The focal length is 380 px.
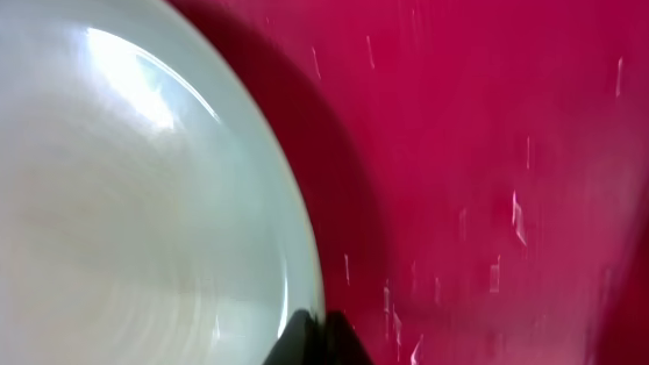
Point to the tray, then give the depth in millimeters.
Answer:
(508, 155), 97 millimeters

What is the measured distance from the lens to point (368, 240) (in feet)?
0.346

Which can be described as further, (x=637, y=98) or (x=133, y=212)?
(x=133, y=212)

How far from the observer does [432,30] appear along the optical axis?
0.095 m

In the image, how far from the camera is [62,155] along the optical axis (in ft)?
0.377

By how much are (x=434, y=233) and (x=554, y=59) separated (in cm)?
5.2

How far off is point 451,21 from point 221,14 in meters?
0.061

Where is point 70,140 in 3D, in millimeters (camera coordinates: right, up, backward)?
(-78, 13, -113)

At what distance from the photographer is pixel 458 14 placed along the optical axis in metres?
0.094

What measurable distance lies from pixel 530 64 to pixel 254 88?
2.79 inches

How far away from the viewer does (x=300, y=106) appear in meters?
0.103

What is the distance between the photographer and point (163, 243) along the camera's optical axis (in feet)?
0.373

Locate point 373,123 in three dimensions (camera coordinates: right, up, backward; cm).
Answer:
(1.3, 1.6, -10.1)

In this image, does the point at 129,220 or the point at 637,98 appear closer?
the point at 637,98

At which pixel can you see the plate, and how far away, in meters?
(88, 213), 0.117 meters

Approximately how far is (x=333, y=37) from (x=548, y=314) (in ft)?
0.306

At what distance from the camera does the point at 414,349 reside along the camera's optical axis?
108 mm

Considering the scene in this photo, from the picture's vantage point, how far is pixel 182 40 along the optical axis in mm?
103
